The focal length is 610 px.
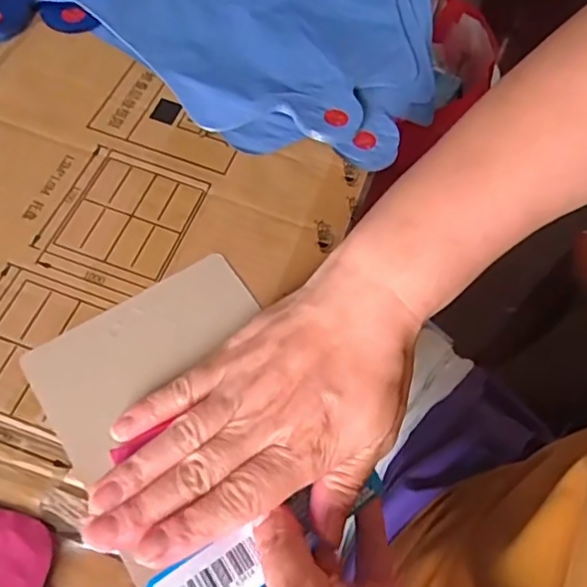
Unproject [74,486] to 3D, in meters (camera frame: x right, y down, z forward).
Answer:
(-0.097, 0.085, 0.279)

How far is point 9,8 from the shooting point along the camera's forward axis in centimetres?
40.5

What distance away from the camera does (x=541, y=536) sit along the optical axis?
28.0 cm

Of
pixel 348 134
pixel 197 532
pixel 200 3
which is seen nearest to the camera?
pixel 197 532

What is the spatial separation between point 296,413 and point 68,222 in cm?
17.2

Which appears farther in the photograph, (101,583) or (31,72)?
(31,72)

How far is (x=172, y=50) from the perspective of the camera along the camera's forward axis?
40.3 cm

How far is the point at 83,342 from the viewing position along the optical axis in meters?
0.309

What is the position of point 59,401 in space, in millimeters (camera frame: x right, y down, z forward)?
(-111, 51, 295)

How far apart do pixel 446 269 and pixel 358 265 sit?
40 mm

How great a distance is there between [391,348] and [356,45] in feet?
0.825

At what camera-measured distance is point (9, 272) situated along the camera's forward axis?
323 millimetres

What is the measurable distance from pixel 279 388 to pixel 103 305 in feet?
0.356

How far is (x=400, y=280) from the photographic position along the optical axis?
0.906ft

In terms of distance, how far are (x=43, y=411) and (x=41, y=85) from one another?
0.212m

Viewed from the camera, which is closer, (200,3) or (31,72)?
(31,72)

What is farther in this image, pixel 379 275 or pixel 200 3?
pixel 200 3

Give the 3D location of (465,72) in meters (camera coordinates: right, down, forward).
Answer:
(0.217, -0.280, 0.754)

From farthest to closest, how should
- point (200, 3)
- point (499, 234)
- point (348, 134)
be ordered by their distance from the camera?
point (200, 3) > point (348, 134) > point (499, 234)

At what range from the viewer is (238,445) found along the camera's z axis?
0.875 ft

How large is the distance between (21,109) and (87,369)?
0.178 metres

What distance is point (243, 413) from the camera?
10.75 inches

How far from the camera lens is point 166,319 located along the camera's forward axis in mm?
318
